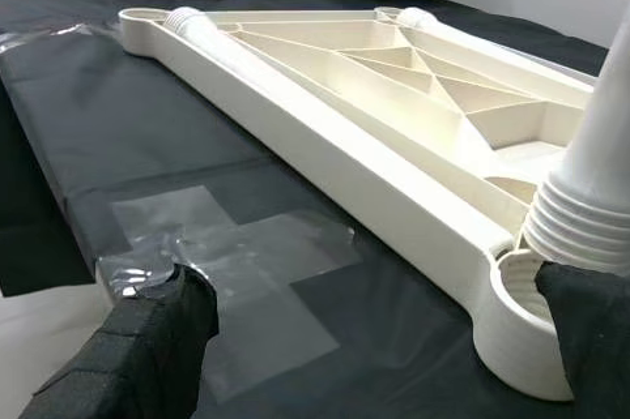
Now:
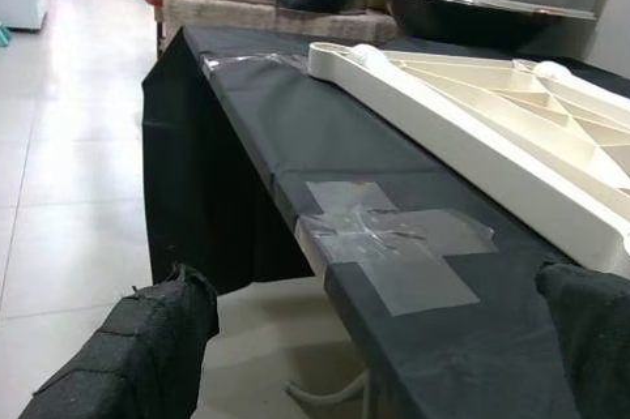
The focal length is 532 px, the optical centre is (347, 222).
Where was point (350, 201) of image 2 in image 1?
[170, 223]
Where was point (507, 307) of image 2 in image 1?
[373, 348]
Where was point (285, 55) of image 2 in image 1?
[98, 25]
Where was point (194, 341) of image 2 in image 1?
on the gripper
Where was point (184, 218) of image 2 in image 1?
[24, 228]
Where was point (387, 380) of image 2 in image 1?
out of view
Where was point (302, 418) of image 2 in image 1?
out of view
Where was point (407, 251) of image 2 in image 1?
[244, 286]
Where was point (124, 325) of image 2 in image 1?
on the gripper
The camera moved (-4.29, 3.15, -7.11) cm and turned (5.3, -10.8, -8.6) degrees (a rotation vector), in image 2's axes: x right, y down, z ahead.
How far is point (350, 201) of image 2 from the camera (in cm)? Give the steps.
Match in image 1: (170, 223)
Lens distortion: small
Without the rotation = (170, 223) rotated by (-5.3, 10.8, 8.6) degrees = (274, 253)
Disparity in x = 274 − 350 = -76 px
Pixels from centre = 274 − 347 = -73 px
Depth = (focal length × move right − pixels from centre × move ahead) ÷ disparity = (532 × (-4.29) − (-73) × (-7.11)) ÷ (-76) = (-2282.28 − 519.03) ÷ (-76) = -2801.31 ÷ (-76) = 36.9 cm
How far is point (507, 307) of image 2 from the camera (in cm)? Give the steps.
Match in image 1: (373, 348)
Lens distortion: small
Without the rotation = (373, 348) rotated by (-5.3, 10.8, 8.6) degrees = (453, 415)
Disparity in y = 415 − 307 = 108 px
Pixels from centre = 415 − 222 = 193 px
Depth = (focal length × move down − pixels from centre × move ahead) ÷ disparity = (532 × 3.15 − 193 × (-7.11)) ÷ 108 = (1675.8 − (-1372.23)) ÷ 108 = 3048.03 ÷ 108 = 28.2 cm
